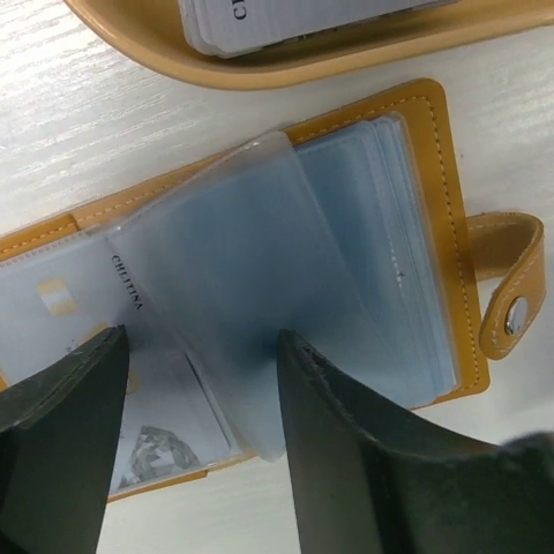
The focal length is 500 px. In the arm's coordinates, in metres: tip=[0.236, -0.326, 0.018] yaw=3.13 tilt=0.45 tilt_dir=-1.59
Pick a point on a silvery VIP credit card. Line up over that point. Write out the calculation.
Silvery VIP credit card: pixel (231, 25)
Going straight down, the gripper lands at: (203, 337)
Error right in the picture ≈ 0.007 m
Error up in the picture ≈ 0.082 m
Picture right, in the arm's axes = (cos(yaw), sin(yaw)) = (cos(3.13), sin(3.13)) = (-1.000, 0.012)
Picture up, in the arm's axes = (-sin(yaw), cos(yaw)) = (-0.012, -1.000)
Move = error right × picture right + error up × picture up = 0.007 × (-1.000, 0.012) + 0.082 × (-0.012, -1.000) = (-0.008, -0.082) m
New position = tip + move = (0.236, -0.326) + (-0.008, -0.082) = (0.228, -0.408) m
Length of the move = √((-0.008)² + (-0.082)²) = 0.082 m
Lined up before moving (within 0.02 m)? 0.082 ≥ 0.02, so no
